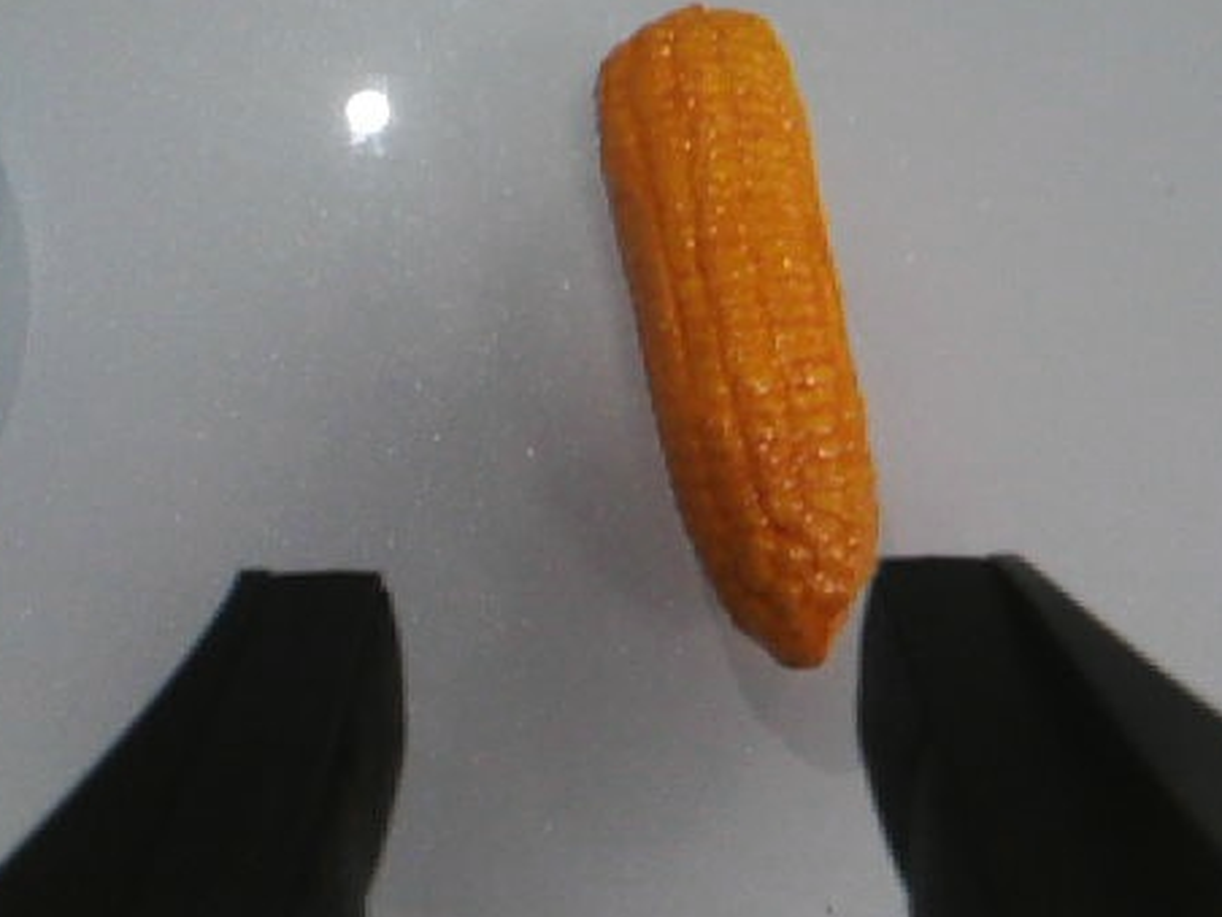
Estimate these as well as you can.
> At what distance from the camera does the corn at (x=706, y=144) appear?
~0.264 m
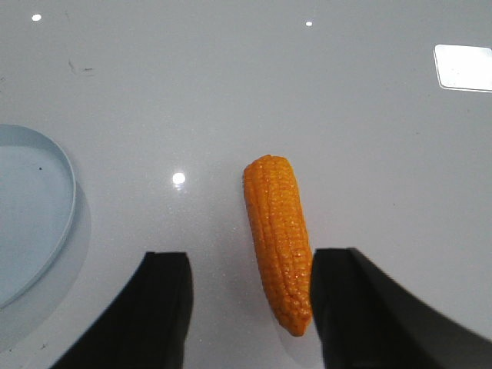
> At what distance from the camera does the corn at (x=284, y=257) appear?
~0.265 m
